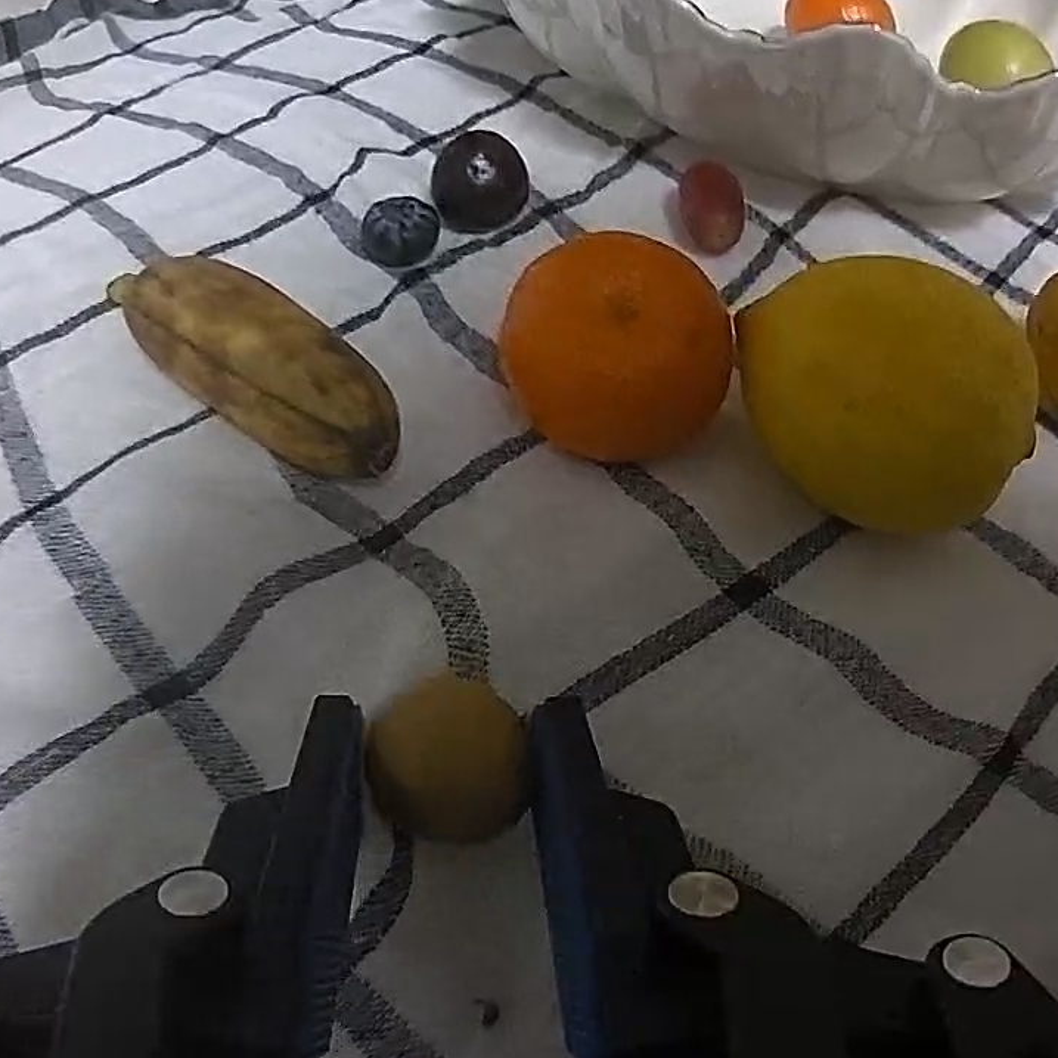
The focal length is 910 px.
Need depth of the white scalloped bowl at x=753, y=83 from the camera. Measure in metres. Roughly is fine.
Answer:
0.22 metres.
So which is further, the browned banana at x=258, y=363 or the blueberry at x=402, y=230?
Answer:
The blueberry.
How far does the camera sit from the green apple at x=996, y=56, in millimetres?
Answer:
259 millimetres.
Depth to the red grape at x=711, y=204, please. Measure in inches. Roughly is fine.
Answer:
9 inches.
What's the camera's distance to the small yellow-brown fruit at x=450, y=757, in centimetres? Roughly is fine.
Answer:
11 centimetres.
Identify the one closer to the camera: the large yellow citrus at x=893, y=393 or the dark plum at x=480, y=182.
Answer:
The large yellow citrus.
